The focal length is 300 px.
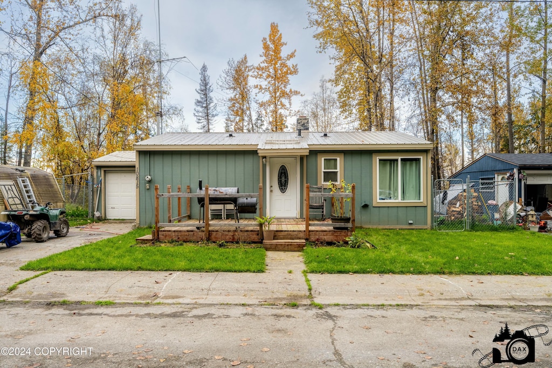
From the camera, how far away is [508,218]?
34.4ft

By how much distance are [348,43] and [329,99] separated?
645 cm

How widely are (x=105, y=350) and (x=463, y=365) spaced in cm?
318

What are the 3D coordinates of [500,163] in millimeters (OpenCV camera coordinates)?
(9610, -888, 12953)

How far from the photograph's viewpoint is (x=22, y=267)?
5383 mm

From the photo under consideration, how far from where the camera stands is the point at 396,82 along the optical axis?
55.7 feet

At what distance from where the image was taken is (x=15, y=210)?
8312 millimetres

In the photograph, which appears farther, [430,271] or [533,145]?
[533,145]

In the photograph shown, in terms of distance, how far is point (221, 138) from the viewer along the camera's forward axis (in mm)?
10719

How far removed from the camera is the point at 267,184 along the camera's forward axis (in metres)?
9.44

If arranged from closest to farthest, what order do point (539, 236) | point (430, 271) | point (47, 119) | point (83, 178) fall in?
1. point (430, 271)
2. point (539, 236)
3. point (47, 119)
4. point (83, 178)

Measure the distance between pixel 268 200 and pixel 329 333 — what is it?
6434 millimetres

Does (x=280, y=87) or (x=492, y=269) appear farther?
(x=280, y=87)

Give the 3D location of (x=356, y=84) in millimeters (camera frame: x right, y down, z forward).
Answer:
(4619, -5700, 17344)

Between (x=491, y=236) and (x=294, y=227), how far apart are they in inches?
229

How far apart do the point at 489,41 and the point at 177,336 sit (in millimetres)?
20205

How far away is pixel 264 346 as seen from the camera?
2920mm

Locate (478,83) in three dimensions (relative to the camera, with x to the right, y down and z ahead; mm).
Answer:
(10524, -5199, 15734)

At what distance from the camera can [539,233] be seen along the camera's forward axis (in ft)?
30.2

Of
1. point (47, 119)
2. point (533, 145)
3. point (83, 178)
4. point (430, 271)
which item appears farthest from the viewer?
point (533, 145)

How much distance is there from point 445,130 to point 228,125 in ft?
47.7

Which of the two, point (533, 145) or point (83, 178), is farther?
point (533, 145)

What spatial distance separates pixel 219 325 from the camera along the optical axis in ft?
11.1
